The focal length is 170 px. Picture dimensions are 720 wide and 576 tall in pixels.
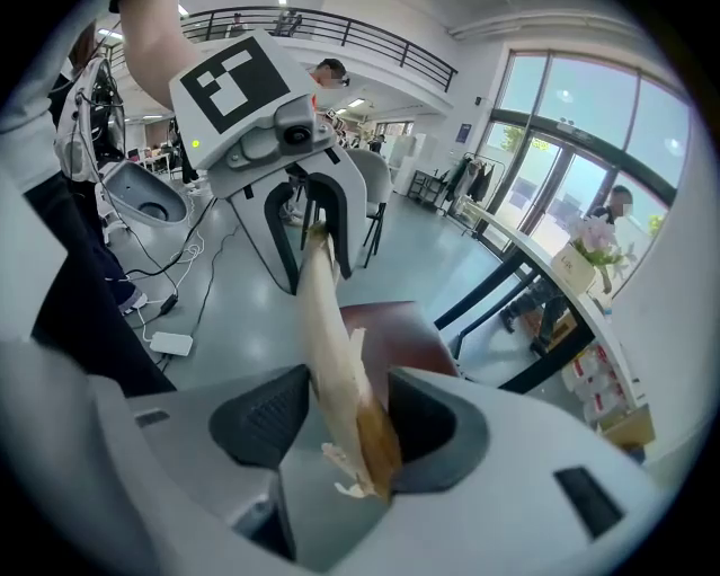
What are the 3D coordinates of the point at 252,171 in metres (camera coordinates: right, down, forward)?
(-0.076, -0.084, 0.095)

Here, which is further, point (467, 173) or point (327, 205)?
point (467, 173)

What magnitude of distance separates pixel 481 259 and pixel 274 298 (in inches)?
118.50

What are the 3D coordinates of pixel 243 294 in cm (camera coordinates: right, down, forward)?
(-66.7, 4.1, 85.7)

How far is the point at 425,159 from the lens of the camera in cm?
351.9

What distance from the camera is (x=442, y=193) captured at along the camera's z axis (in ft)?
11.35

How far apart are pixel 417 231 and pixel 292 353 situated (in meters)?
2.32

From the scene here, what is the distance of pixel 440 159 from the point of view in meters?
3.25

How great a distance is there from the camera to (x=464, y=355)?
1013 mm

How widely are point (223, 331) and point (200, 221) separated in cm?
132.7

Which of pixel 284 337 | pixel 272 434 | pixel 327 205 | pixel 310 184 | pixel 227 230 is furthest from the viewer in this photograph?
pixel 227 230

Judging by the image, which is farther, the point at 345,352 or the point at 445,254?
the point at 445,254

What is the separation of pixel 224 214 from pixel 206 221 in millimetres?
216

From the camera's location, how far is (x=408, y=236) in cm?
216.4

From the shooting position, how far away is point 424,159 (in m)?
3.52

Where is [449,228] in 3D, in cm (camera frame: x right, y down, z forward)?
(182.3, -120.7, 315.6)

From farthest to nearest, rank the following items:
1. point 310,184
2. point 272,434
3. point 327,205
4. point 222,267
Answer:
point 222,267 → point 327,205 → point 310,184 → point 272,434

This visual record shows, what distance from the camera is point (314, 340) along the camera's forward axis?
0.10 m

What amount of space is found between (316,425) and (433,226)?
3250 mm

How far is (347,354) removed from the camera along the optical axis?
0.303 ft

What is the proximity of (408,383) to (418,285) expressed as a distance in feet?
4.76

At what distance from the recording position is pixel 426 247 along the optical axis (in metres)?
2.08

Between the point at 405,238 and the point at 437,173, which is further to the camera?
the point at 437,173
